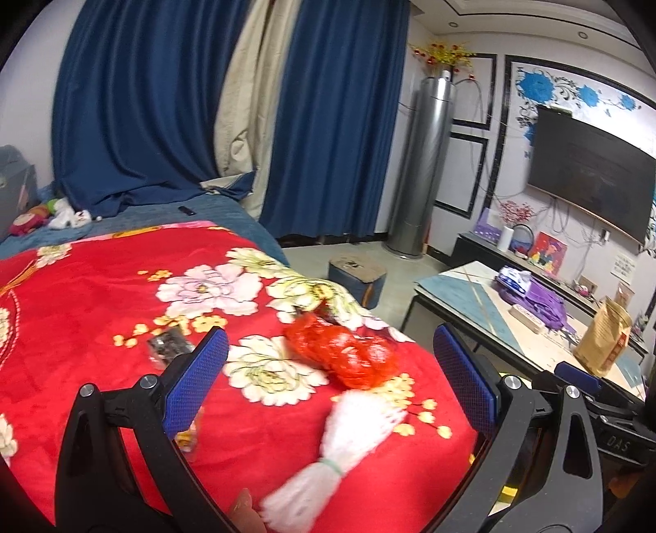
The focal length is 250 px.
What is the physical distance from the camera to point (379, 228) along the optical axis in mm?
2579

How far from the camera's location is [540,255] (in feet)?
5.028

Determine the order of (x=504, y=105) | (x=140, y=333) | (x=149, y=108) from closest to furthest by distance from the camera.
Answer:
(x=140, y=333) < (x=149, y=108) < (x=504, y=105)

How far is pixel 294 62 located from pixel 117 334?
1920 mm

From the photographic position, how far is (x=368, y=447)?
0.158 metres

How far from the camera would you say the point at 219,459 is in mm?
145

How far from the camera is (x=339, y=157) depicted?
76.26 inches

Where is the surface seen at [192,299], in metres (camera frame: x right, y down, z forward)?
(-0.204, 0.057, 0.340)

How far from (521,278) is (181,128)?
6.576 ft

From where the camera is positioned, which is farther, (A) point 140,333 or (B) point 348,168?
(B) point 348,168

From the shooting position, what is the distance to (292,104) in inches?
60.72

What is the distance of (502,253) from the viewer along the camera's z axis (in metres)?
1.622

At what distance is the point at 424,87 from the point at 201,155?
2.055 m

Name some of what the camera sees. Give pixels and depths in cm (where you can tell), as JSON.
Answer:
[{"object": "red flowered blanket", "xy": [102, 320]}, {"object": "low table", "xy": [471, 287], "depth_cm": 94.8}, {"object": "crumpled red plastic bag", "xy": [348, 353], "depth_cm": 25.8}, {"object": "white net wrap", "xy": [336, 447]}, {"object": "dark snack wrapper", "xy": [167, 345], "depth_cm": 23.1}, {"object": "brown paper bag", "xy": [602, 340]}]

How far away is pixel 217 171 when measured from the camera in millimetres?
1440

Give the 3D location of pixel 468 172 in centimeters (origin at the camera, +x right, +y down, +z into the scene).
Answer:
(135.7, -85.7, 207.1)

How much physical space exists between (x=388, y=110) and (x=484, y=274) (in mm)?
1631

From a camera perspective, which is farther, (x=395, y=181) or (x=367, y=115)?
(x=395, y=181)
